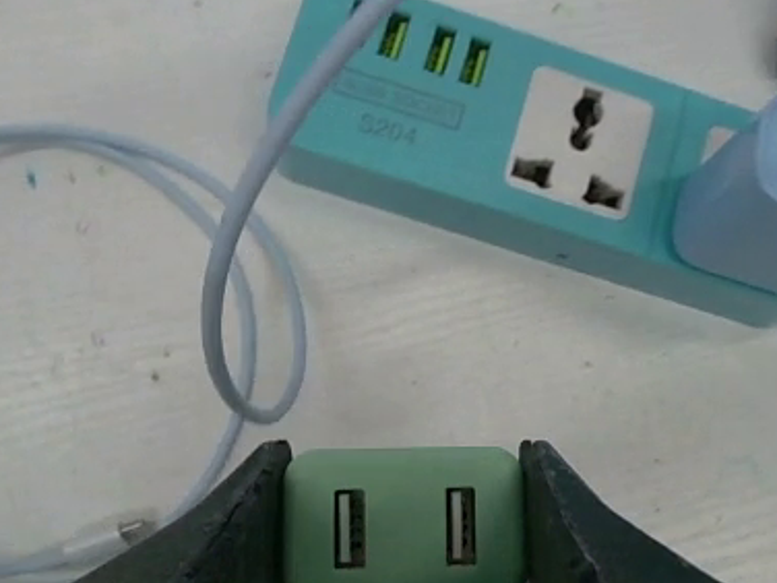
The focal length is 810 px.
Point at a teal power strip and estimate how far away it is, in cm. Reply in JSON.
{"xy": [492, 133], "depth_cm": 20.3}
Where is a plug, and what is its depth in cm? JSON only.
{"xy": [771, 220], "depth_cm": 17.2}
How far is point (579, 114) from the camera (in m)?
0.21
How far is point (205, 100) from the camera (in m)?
0.23
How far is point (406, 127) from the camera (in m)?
0.20
